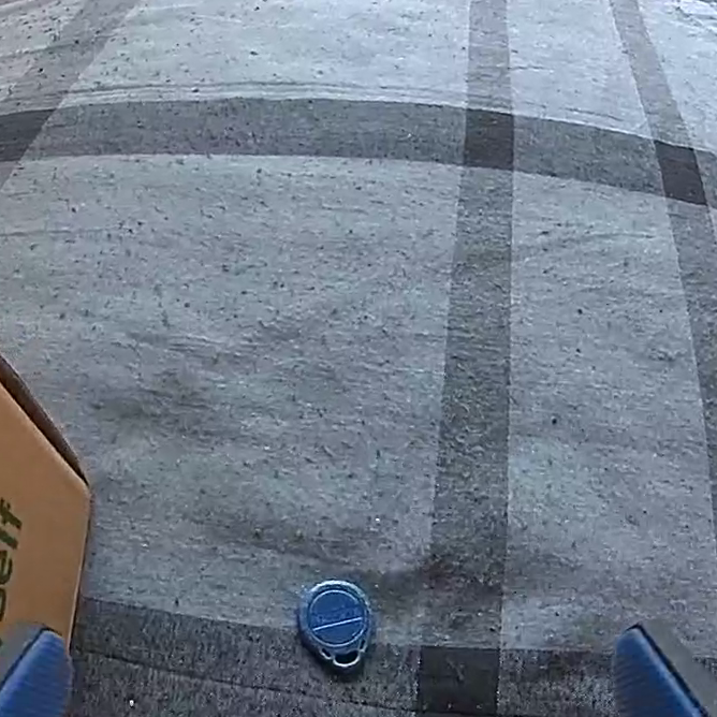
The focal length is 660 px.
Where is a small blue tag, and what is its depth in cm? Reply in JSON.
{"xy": [334, 623], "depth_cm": 22.8}
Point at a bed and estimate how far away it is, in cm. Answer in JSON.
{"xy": [573, 338], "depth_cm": 28.0}
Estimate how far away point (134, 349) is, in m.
0.282
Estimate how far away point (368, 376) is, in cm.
27.5
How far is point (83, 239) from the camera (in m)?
0.316
